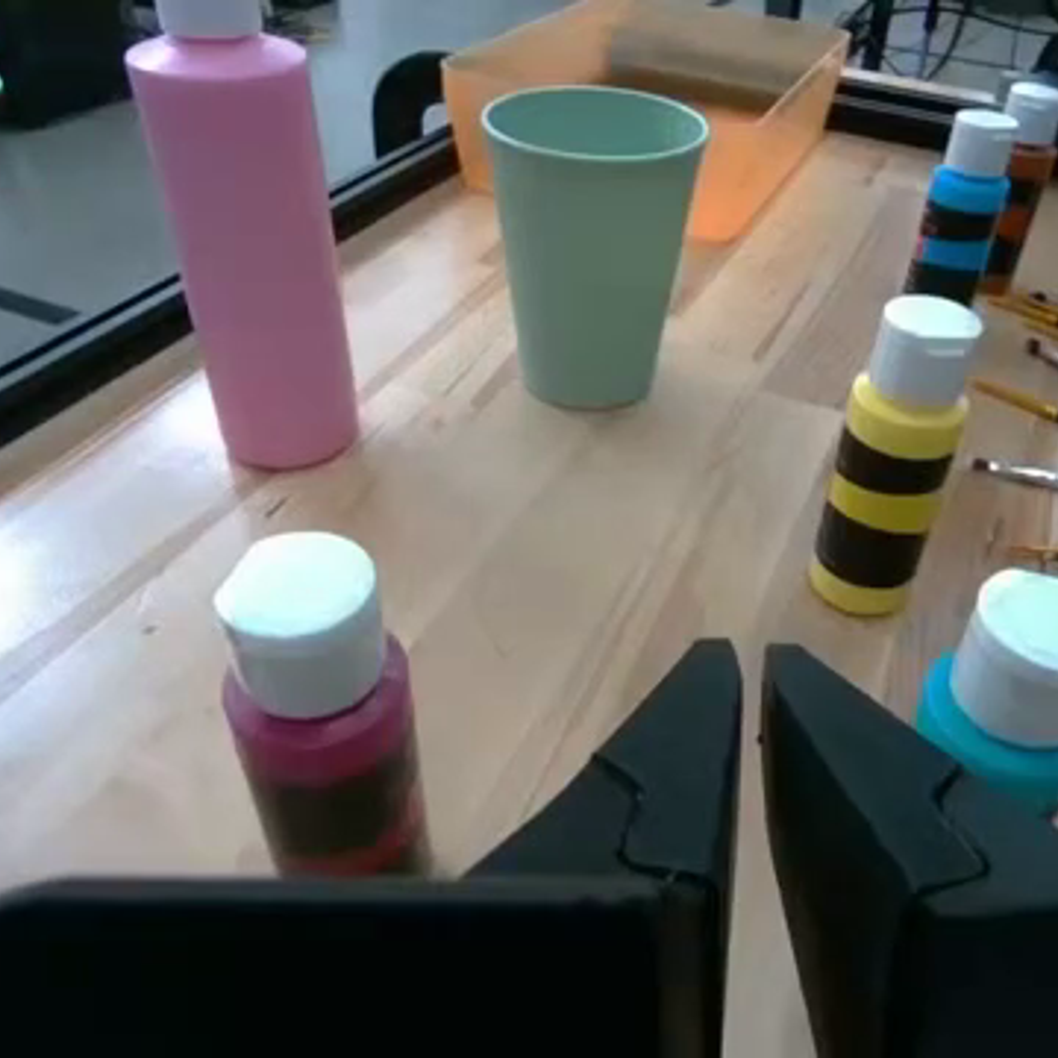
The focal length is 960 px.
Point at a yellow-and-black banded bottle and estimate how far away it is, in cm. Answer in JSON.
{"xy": [897, 451], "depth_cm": 27.3}
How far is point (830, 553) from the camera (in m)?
0.304
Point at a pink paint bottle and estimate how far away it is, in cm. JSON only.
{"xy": [218, 74], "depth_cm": 26.3}
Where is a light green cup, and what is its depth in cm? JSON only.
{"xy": [609, 192], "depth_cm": 32.7}
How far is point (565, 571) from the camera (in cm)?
31.1
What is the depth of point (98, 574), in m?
0.295
